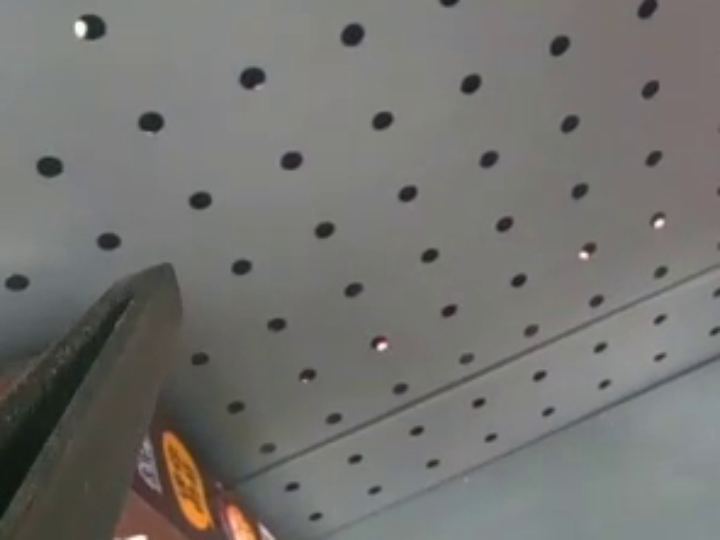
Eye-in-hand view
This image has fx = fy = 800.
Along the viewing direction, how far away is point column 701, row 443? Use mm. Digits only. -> 292
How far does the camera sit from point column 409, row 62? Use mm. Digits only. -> 194
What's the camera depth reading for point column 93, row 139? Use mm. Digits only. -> 184
